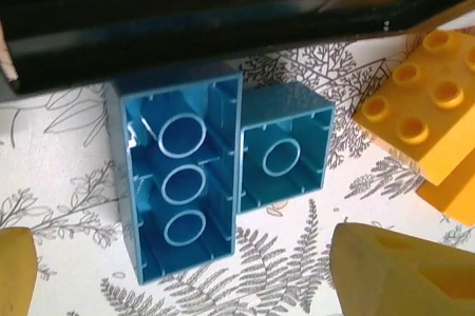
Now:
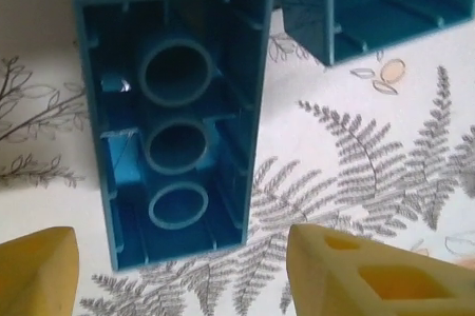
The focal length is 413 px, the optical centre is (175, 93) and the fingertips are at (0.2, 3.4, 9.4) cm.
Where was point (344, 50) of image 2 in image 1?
[247, 204]
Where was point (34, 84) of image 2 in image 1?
[37, 206]
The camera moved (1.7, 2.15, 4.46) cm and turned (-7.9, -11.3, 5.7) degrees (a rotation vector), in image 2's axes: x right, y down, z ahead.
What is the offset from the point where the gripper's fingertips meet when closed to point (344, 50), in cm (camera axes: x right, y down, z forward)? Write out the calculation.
Same point in image 1: (247, 204)
Lens distortion: small
Corrected for the turn = (247, 204) rotated by (7.9, 11.3, -5.7) degrees = (340, 137)
Disparity in y = 137 - 50 = 87 px
Pixels from centre = 137 - 93 = 44 px
Depth = (focal length * move down - pixels from centre * move ahead) / disparity = (413 * 2.15 - 44 * 4.46) / 87 = (887.95 - 196.24) / 87 = 691.71 / 87 = 8.0 cm
Right of the camera = (x - centre x) * depth / focal length = (344 - 175) * 8.0 / 413 = 3.3 cm
Down from the camera = (y - centre y) * depth / focal length = (50 - 93) * 8.0 / 413 = -0.8 cm
From the fingertips = (right, down, depth) - fingertips = (3.3, -0.8, 8.0) - (0.2, 3.4, 9.4) = (3.1, -4.2, -1.4) cm
Between the fingers? no
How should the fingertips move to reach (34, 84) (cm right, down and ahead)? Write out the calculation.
Same point in image 1: (37, 206)
Lens distortion: small
Corrected for the turn = (37, 206) rotated by (7.9, 11.3, -5.7) degrees = (134, 151)
Disparity in x = 134 - 34 = 100 px
Pixels from centre = 134 - 175 = -41 px
Depth = (focal length * move right - pixels from centre * move ahead) / disparity = (413 * 1.7 - (-41) * 4.46) / 100 = (702.1 - (-182.86)) / 100 = 884.96 / 100 = 8.8 cm
Right of the camera = (x - centre x) * depth / focal length = (34 - 175) * 8.8 / 413 = -3.0 cm
Down from the camera = (y - centre y) * depth / focal length = (84 - 93) * 8.8 / 413 = -0.2 cm
From the fingertips = (right, down, depth) - fingertips = (-3.0, -0.2, 8.8) - (0.2, 3.4, 9.4) = (-3.2, -3.6, -0.6) cm
Between the fingers? no
